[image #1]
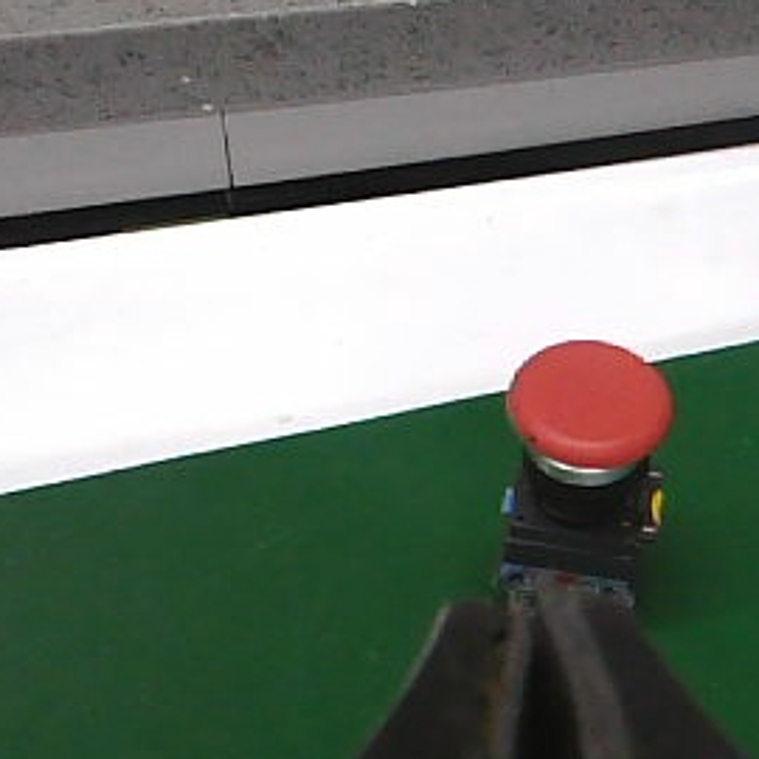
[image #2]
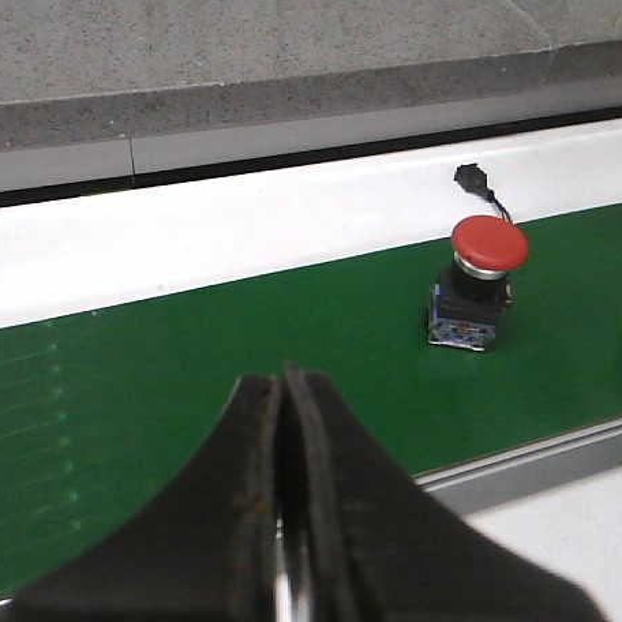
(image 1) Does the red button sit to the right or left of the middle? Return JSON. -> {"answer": "right"}
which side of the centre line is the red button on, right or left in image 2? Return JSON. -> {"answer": "right"}
